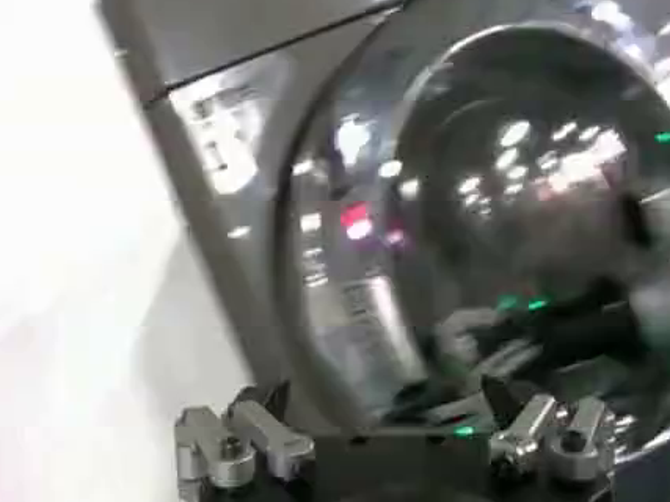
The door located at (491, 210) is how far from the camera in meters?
The estimated depth of the door located at (491, 210) from the camera is 0.55 m.
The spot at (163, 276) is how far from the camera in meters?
The estimated depth of the spot at (163, 276) from the camera is 1.27 m.
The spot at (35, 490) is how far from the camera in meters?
The estimated depth of the spot at (35, 490) from the camera is 1.20 m.
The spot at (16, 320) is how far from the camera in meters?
The estimated depth of the spot at (16, 320) from the camera is 1.22 m.
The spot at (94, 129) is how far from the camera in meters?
The estimated depth of the spot at (94, 129) from the camera is 1.28 m.
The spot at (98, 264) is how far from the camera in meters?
The estimated depth of the spot at (98, 264) from the camera is 1.25 m.
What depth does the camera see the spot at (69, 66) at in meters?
The spot at (69, 66) has a depth from the camera of 1.28 m.
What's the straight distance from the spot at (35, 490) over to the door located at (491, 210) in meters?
The spot at (35, 490) and the door located at (491, 210) sit about 1.22 m from each other.
